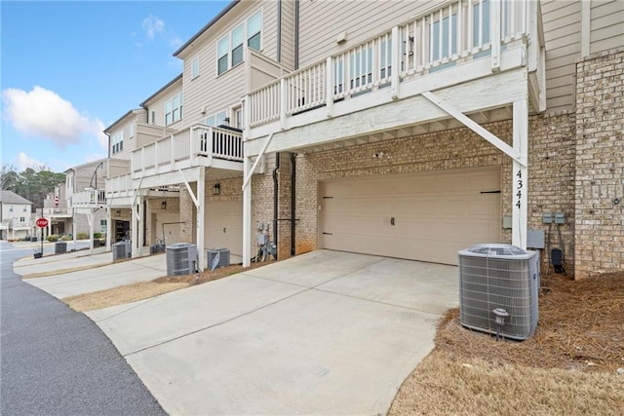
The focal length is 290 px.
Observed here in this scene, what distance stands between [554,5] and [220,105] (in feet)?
34.1

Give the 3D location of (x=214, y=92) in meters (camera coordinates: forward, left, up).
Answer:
(12.09, 4.10, 4.85)

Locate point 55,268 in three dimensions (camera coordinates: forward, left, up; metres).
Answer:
(12.34, 10.96, -2.58)

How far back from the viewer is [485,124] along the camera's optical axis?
605 cm

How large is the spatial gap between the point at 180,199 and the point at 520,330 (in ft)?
44.1

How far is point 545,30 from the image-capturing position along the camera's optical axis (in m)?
5.63

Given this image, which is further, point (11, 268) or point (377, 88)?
point (11, 268)

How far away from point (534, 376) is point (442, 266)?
14.8 ft

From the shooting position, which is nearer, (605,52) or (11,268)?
(605,52)

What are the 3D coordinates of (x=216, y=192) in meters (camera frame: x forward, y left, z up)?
(12.20, 4.01, 0.66)

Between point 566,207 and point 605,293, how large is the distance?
202 centimetres

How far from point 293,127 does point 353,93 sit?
1694 millimetres

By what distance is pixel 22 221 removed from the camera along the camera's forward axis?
48.2 m

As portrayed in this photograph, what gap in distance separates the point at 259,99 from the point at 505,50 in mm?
5500

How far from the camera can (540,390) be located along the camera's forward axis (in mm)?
2133

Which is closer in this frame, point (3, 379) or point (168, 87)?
point (3, 379)

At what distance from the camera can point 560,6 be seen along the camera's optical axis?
5.45 metres

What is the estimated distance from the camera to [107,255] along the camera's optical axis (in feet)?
52.4

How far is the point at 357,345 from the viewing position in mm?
3164

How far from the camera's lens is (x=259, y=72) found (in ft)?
27.4

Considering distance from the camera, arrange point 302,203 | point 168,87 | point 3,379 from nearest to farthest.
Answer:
point 3,379
point 302,203
point 168,87

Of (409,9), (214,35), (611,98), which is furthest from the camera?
(214,35)

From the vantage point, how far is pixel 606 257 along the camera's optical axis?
441 cm
